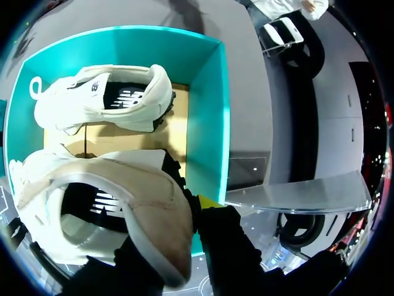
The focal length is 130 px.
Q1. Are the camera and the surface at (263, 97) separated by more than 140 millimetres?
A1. Yep

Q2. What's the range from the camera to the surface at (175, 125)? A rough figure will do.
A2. It's about 26 centimetres away.

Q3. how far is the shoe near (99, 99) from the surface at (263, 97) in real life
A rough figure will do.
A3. I'd say 42 centimetres.

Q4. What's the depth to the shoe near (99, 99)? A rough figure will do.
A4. The depth is 12 centimetres.

